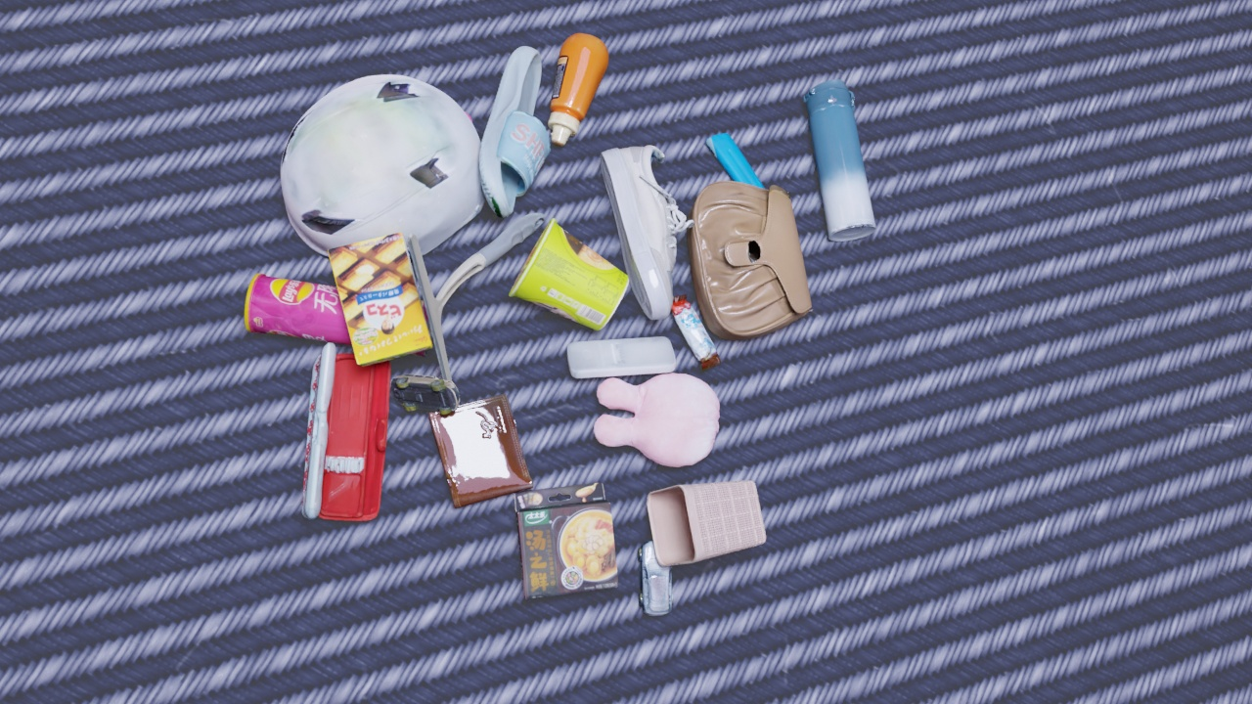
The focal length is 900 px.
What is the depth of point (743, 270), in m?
1.110
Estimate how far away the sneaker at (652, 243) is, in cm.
115.6
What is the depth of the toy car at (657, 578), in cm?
109.4
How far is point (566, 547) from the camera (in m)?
1.056
